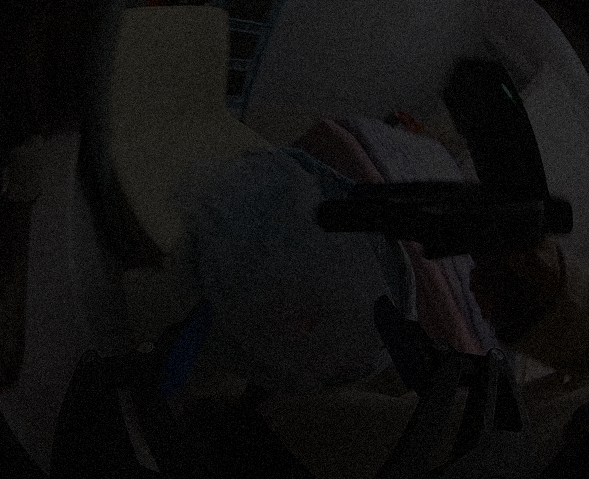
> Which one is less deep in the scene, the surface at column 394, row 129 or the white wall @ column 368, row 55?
The surface at column 394, row 129 sits closer.
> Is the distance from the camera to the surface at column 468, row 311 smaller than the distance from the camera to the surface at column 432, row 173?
Yes
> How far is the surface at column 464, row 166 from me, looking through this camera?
I'd estimate 211 centimetres.
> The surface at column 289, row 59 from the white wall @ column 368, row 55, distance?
About 80 centimetres, straight-line.
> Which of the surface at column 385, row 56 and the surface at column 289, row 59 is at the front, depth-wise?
The surface at column 289, row 59 sits closer.
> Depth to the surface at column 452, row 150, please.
Maybe 279 centimetres.
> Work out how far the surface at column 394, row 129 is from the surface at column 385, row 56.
They're about 114 centimetres apart.
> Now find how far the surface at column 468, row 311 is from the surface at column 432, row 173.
I get 86 centimetres.
